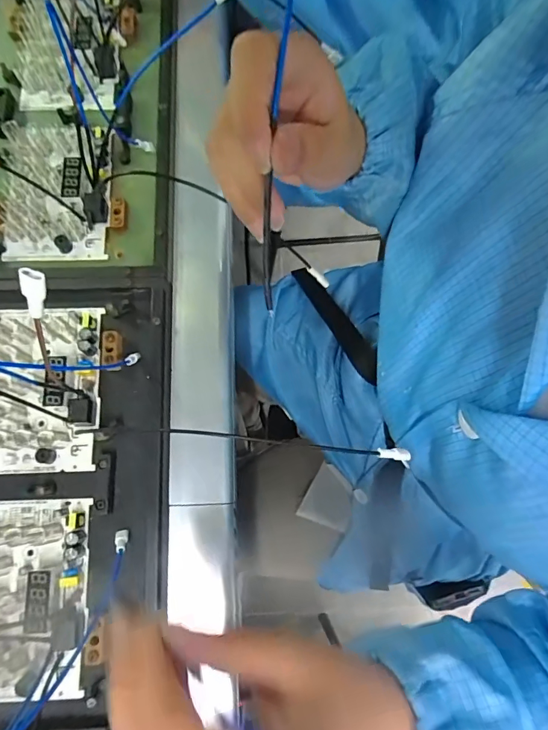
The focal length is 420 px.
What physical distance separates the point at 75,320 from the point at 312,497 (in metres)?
0.317

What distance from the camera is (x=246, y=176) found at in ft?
0.641

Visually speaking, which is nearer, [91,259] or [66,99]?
[91,259]

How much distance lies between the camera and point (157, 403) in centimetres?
33.6

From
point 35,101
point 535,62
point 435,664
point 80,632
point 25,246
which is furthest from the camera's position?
point 35,101

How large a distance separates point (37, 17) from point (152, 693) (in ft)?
1.868

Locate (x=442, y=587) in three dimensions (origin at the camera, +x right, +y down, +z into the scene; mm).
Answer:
(209, 278, 493)

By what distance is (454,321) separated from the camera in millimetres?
258

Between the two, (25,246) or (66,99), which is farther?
(66,99)

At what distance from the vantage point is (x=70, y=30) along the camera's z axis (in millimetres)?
403

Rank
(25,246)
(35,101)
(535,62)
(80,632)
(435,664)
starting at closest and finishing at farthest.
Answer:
(435,664), (535,62), (80,632), (25,246), (35,101)

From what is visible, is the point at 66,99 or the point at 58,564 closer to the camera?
the point at 58,564

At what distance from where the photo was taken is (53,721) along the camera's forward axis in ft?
0.876

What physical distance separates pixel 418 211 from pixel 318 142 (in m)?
0.117

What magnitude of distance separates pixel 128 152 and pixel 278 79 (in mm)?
268

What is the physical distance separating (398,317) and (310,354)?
0.240 meters

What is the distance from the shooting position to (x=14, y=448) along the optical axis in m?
0.321

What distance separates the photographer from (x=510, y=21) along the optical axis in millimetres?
213

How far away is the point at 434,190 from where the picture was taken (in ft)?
0.881

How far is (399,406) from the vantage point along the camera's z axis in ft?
1.057

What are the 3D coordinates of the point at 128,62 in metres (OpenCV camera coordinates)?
(-0.145, -0.298, 0.440)

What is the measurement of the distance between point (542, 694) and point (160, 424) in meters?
0.297

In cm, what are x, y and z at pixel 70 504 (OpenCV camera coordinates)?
(-15.6, 10.9, 31.2)
